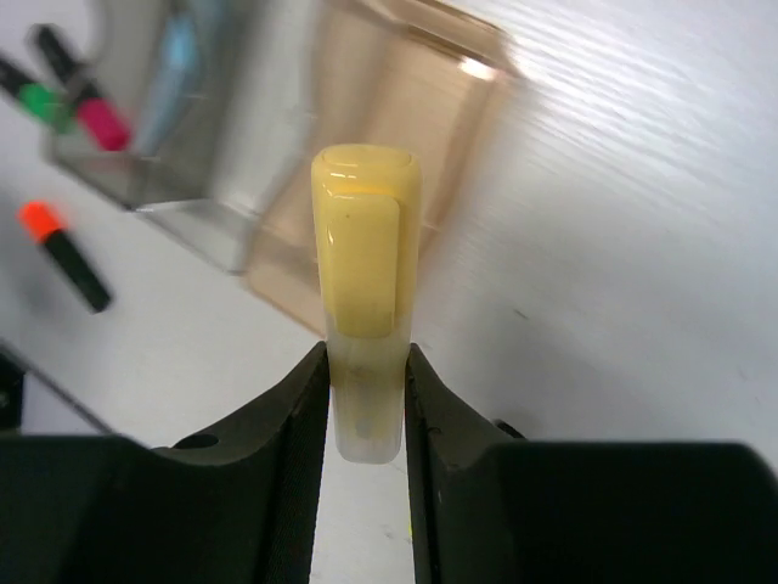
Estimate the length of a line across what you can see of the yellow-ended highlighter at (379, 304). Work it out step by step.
Physical size ~ 2.2 cm
Edges: (325, 304), (412, 304)
Size in the image = 412 - 325 = 87 px
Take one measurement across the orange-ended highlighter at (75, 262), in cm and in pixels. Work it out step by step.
Physical size ~ 10.8 cm
Edges: (26, 204), (108, 302)
Size in the image = sqrt((108 - 26)**2 + (302 - 204)**2) = 128 px
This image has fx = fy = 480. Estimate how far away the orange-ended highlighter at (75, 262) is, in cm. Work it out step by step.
Distance = focal length * physical size / size in the image = 480 * 10.8 / 128 = 40.5 cm
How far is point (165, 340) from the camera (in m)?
0.39
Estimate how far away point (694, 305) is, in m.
0.23
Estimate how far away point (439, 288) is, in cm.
28.2
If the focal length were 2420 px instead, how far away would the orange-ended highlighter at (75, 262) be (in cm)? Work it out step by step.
Distance = focal length * physical size / size in the image = 2420 * 10.8 / 128 = 204.2 cm
